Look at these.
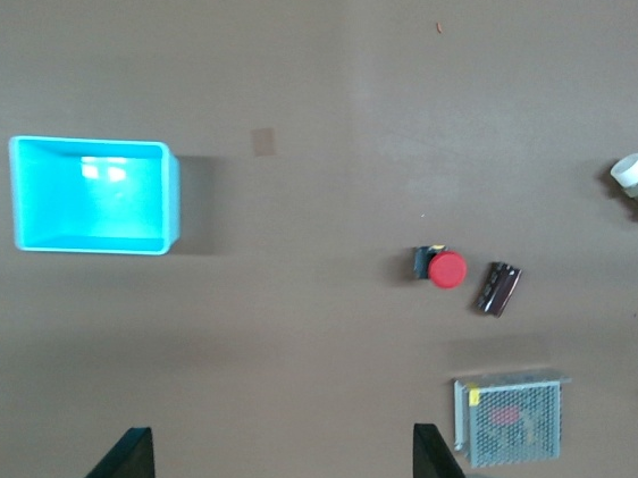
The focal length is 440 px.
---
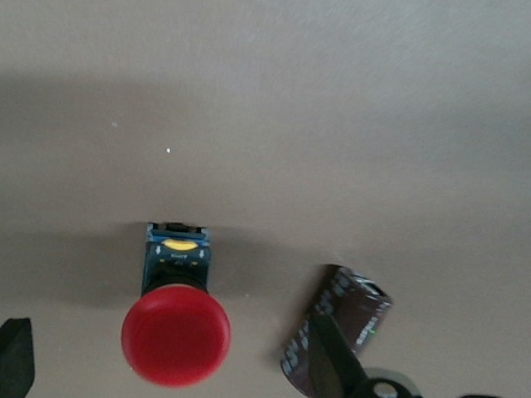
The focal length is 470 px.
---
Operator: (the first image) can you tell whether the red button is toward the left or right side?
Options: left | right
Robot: right
